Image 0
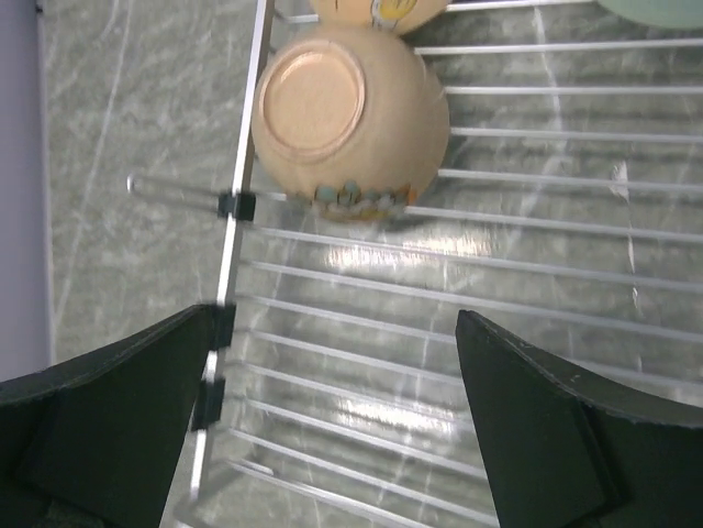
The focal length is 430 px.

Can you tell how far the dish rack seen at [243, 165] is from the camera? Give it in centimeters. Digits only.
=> 26.9
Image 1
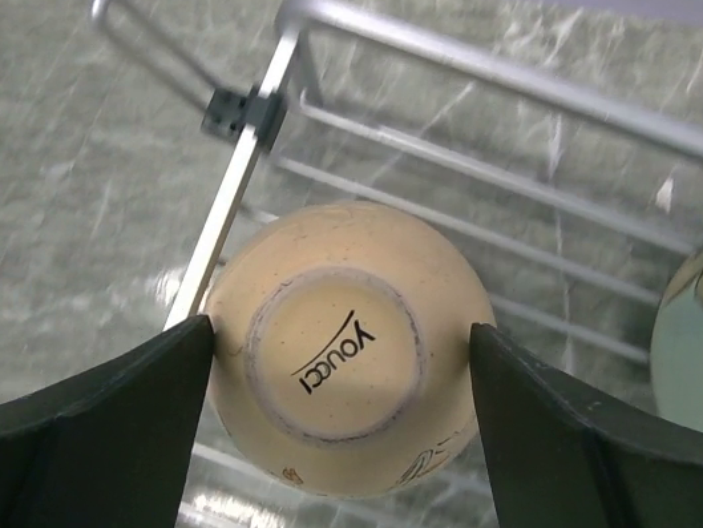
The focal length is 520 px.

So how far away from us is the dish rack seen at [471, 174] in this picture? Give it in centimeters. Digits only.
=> 25.4
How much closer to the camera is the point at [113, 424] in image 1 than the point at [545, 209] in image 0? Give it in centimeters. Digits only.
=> 17.5
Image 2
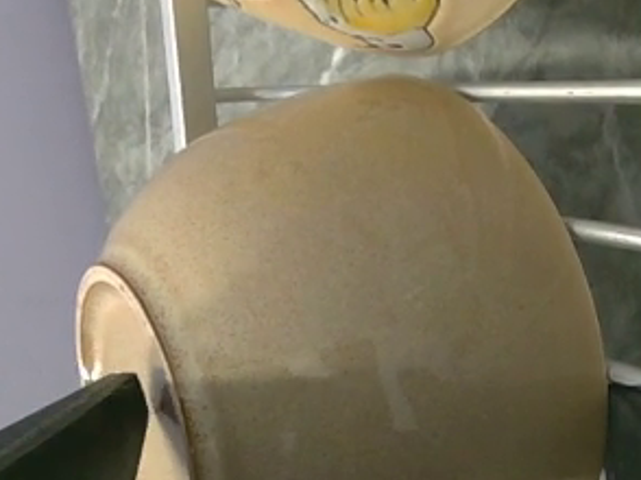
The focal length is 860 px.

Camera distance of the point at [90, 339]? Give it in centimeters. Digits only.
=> 16.8
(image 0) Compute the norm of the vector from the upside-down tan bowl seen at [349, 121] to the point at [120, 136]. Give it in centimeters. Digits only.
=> 29.6
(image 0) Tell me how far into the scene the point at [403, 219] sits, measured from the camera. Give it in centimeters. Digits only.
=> 30.0
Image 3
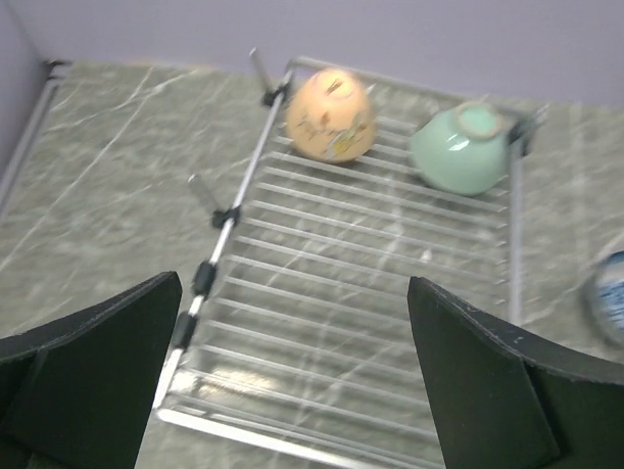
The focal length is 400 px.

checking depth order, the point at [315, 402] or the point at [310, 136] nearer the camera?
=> point at [315, 402]
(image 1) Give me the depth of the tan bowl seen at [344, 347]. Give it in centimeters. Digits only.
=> 13.2
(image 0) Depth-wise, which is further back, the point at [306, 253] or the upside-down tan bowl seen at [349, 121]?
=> point at [306, 253]
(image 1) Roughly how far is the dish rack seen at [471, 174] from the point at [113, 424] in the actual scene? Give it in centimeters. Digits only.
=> 20.4
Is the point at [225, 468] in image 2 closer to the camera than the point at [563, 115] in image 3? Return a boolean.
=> True
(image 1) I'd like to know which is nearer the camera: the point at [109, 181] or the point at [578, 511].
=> point at [578, 511]
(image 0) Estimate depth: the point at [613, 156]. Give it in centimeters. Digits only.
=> 25.4
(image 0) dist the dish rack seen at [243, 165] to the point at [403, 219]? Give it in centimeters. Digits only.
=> 11.3
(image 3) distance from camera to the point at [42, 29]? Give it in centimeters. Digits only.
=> 55.8
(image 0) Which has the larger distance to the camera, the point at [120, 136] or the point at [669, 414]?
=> point at [120, 136]
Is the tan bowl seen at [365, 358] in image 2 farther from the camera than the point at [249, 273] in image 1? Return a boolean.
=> False
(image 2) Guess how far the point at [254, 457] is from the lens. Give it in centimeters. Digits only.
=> 12.4
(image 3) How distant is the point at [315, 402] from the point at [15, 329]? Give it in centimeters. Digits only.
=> 31.5
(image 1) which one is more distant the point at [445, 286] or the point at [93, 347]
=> point at [93, 347]
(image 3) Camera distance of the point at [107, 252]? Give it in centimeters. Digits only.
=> 45.0
